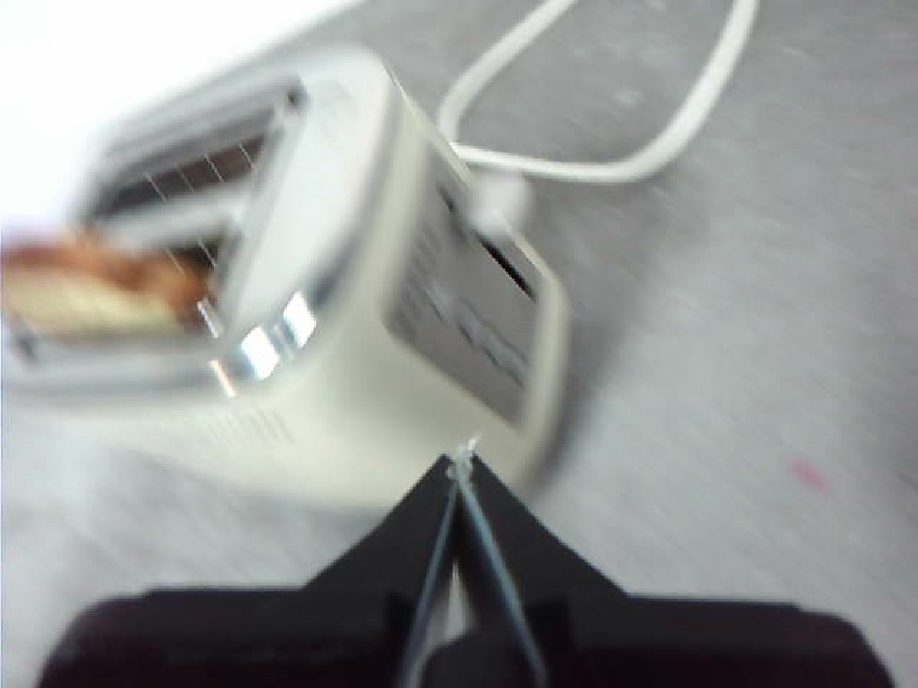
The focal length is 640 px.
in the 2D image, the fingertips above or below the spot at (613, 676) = Above
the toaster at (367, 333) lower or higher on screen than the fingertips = Higher
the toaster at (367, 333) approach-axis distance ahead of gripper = 9 centimeters
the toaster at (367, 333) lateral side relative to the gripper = Left
